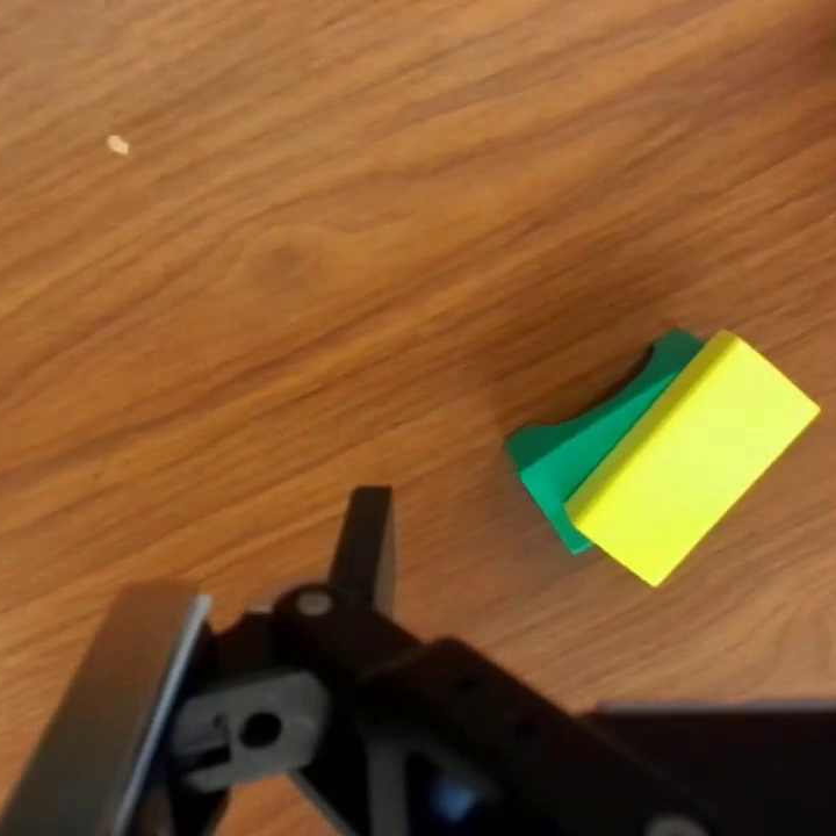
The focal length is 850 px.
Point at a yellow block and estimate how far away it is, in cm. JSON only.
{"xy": [714, 431], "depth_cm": 20.9}
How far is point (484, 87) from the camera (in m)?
0.223
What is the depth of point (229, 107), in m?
0.220
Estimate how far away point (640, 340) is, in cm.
24.5
